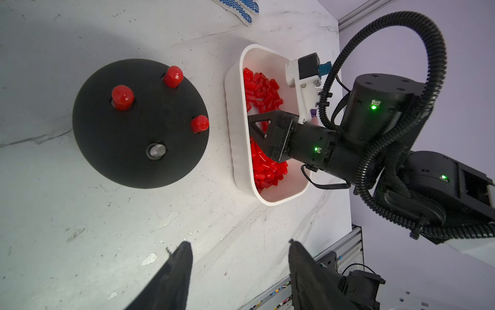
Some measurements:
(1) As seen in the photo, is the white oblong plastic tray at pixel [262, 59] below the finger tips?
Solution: No.
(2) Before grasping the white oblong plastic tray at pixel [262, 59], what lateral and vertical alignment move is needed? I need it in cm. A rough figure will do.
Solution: Getting the TCP in line with the white oblong plastic tray takes 3 cm right and 9 cm up.
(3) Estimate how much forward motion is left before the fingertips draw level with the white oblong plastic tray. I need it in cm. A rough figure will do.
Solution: Only counting the approach direction, the white oblong plastic tray is forward of the fingertip plane by 29 cm.
